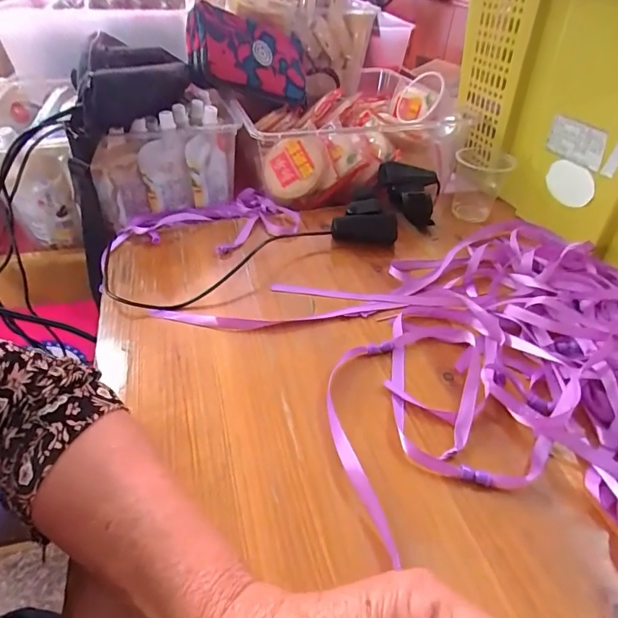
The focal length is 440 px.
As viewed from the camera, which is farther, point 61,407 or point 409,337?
point 409,337

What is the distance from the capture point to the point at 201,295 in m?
0.418

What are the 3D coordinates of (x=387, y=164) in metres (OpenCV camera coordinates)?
(0.100, -0.184, 0.554)

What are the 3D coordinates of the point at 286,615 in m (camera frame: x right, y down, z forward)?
(-0.008, 0.105, 0.149)

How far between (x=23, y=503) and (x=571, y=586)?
290 millimetres

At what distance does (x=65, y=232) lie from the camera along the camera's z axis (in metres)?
0.539

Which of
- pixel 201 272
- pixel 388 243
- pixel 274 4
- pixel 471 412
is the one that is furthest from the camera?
pixel 274 4

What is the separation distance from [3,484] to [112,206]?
0.396 metres

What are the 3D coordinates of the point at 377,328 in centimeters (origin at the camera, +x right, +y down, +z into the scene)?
(6.1, 1.7, 38.8)

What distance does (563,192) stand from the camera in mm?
472

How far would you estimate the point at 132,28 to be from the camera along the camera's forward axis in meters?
0.715

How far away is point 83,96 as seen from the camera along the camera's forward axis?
47.5 cm

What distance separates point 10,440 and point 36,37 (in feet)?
2.925

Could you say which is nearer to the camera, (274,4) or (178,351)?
(178,351)

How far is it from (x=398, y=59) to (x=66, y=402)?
1925mm

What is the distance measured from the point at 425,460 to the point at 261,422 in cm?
11.4

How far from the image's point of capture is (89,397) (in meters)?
0.250

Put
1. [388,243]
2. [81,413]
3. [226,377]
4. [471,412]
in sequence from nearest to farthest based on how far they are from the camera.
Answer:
1. [81,413]
2. [471,412]
3. [226,377]
4. [388,243]

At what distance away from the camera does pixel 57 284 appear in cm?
53.3

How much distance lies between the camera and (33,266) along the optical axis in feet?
1.721

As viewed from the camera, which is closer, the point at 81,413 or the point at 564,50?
the point at 81,413

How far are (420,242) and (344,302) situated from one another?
6.35 inches

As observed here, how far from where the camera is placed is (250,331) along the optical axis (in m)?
0.385
